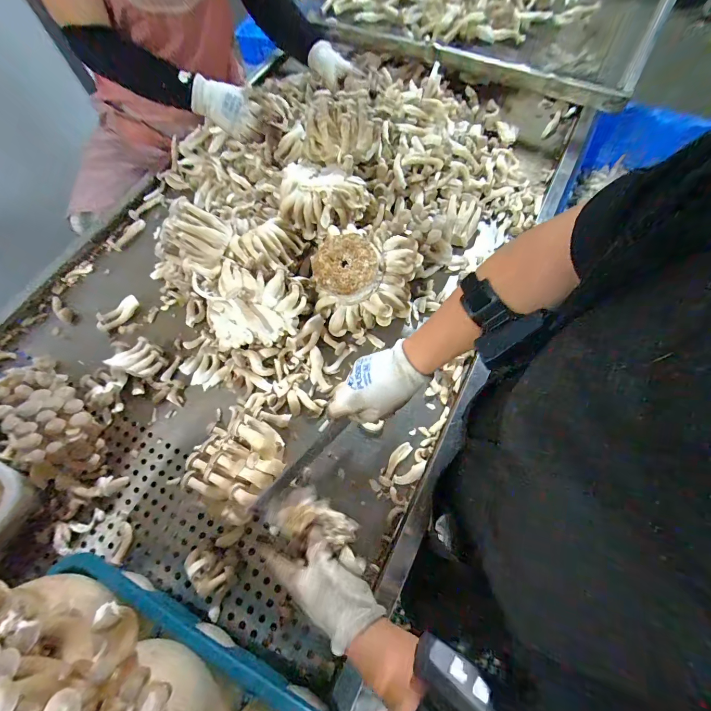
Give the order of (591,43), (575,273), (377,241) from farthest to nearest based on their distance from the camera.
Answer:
(591,43), (377,241), (575,273)

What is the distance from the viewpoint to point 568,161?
0.87 meters

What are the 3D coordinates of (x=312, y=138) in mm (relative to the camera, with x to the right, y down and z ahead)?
(-86, -429, 689)

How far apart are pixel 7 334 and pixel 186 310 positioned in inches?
15.26

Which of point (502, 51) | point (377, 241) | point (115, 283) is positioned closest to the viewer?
point (377, 241)

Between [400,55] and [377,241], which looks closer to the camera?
[377,241]

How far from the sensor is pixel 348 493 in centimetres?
53.9

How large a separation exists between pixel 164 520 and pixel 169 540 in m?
0.03

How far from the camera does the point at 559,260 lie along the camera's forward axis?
0.34 meters

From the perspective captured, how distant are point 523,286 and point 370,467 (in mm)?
357

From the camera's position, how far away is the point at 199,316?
69.2 cm

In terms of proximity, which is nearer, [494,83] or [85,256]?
[85,256]

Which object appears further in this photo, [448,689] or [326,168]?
[326,168]

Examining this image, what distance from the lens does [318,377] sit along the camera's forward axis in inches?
23.87

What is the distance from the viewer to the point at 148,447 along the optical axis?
1.982ft

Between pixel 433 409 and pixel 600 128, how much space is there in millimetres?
947

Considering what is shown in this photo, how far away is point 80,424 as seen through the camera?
0.53 m

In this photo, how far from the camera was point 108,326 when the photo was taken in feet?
2.27

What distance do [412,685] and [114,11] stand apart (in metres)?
1.18

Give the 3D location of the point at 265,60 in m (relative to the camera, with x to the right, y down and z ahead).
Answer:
(-0.254, -0.832, 0.983)

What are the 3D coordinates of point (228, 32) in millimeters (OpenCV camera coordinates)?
(-339, -866, 934)

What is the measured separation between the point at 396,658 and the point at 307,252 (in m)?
0.67

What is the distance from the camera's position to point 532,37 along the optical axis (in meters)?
0.98
